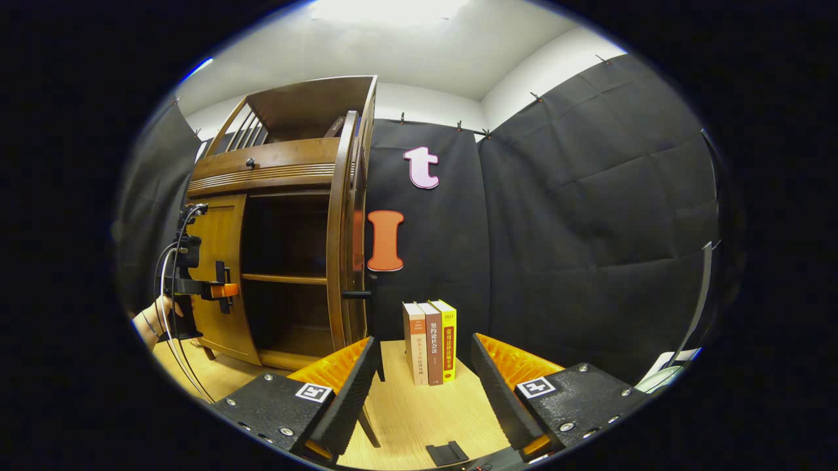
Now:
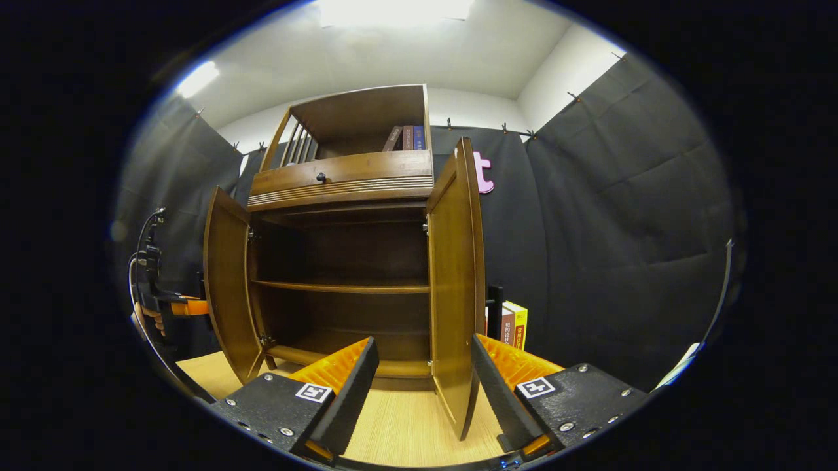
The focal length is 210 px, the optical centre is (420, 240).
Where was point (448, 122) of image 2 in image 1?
[401, 116]
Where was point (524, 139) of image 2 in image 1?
[478, 137]
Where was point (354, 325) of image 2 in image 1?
[288, 320]
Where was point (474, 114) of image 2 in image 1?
[435, 112]
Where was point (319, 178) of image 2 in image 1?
[249, 163]
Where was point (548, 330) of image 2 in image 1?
[492, 332]
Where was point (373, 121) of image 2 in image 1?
[321, 110]
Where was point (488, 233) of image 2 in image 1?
[426, 230]
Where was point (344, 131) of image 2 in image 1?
[294, 120]
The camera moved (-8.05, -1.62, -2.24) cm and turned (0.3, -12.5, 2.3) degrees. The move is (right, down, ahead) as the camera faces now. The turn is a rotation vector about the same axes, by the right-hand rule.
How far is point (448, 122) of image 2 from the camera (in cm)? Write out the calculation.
In image 1: (401, 116)
Lens distortion: too large to triangulate
Estimated depth: about 106.9 cm
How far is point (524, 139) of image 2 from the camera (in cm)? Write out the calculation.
In image 1: (478, 137)
Lens distortion: too large to triangulate
Estimated depth: about 106.5 cm
